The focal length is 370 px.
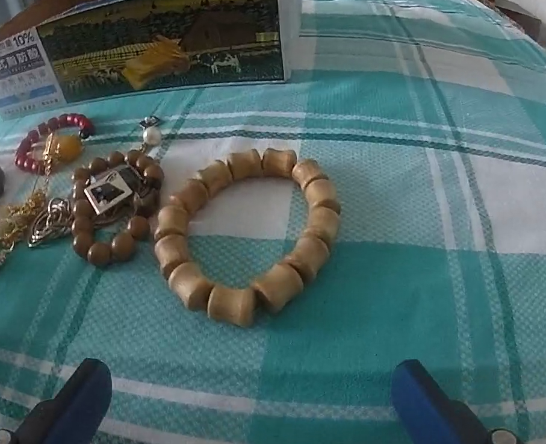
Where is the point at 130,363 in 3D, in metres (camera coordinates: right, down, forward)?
(-0.051, 0.050, 0.119)

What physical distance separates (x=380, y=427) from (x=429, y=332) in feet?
0.133

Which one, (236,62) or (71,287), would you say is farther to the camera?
(236,62)

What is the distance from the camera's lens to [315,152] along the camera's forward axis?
0.659 feet

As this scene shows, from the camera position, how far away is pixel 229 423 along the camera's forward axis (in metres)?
0.107

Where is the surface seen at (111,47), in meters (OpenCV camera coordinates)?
(-0.116, -0.131, 0.233)

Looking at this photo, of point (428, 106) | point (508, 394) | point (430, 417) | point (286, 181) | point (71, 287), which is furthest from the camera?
point (428, 106)

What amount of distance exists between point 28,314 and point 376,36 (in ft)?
1.196

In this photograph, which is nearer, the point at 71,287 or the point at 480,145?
the point at 71,287

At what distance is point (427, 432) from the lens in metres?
0.079

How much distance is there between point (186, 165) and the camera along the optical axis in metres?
0.198

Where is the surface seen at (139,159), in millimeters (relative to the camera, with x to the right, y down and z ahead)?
(-72, -34, 189)

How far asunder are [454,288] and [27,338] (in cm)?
18.2

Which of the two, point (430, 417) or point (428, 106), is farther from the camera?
point (428, 106)

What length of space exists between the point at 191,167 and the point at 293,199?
0.062 metres

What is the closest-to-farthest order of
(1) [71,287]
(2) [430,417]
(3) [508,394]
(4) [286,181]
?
(2) [430,417]
(3) [508,394]
(1) [71,287]
(4) [286,181]

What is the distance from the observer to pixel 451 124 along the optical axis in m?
0.218

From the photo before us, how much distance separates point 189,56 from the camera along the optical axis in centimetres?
24.3

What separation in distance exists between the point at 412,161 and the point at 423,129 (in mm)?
37

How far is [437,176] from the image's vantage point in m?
0.183

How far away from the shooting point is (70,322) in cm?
13.4

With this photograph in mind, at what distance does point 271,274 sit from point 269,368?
1.32 inches

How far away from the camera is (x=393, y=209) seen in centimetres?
16.8
